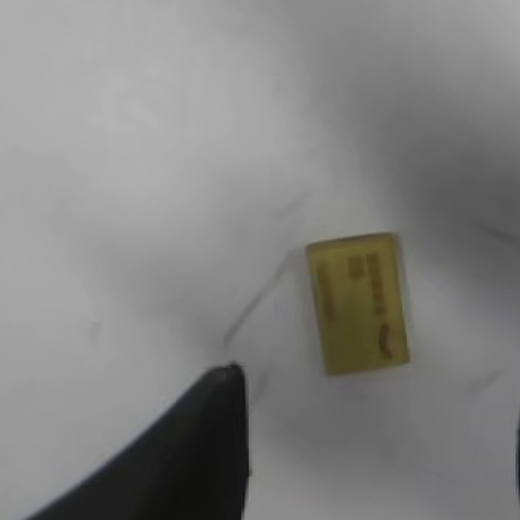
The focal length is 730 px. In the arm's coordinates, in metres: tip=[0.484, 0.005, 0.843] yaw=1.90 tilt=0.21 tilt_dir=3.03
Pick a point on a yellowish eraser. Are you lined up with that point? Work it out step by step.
Yellowish eraser: at (355, 271)
Where the gripper would land: (354, 299)
Gap right in the image ≈ 0.000 m
Gap up in the image ≈ 0.006 m
Image right, in the arm's axes = (cos(yaw), sin(yaw)) = (cos(1.90), sin(1.90)) = (-0.323, 0.946)
Image up, in the arm's axes = (-sin(yaw), cos(yaw)) = (-0.946, -0.323)
Move = gap right · image right + gap up · image up = 0.000 · (-0.323, 0.946) + 0.006 · (-0.946, -0.323) = (-0.006, -0.002) m
New position = tip + move = (0.484, 0.005) + (-0.006, -0.002) = (0.478, 0.003) m
Distance to move = √((-0.006)² + (-0.002)²) = 0.006 m
Lined up (within 0.02 m)? 0.006 < 0.02, so yes
